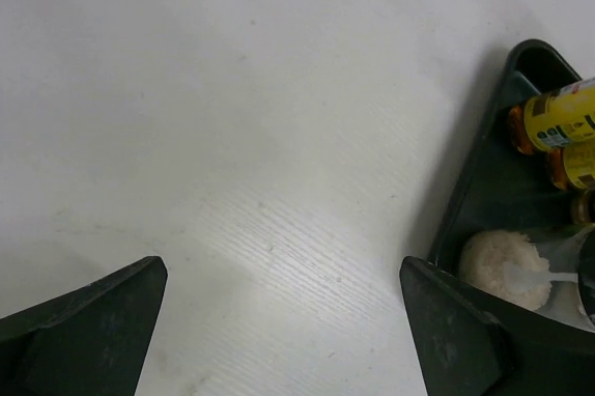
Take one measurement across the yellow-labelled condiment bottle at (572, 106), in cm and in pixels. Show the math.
True size: about 4.0 cm
Endpoints: (567, 86), (581, 141)
Apparent size = sqrt((581 - 567)^2 + (141 - 86)^2) = 57 px
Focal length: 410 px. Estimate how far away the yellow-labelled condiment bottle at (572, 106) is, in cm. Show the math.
Distance = focal length * true size / apparent size = 410 * 4.0 / 57 = 28.8 cm
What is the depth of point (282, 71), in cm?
24.8
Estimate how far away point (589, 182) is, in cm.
32.0
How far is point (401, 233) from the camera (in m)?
0.274
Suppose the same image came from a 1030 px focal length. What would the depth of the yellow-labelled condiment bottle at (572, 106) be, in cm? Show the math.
Distance = focal length * true size / apparent size = 1030 * 4.0 / 57 = 72.3 cm
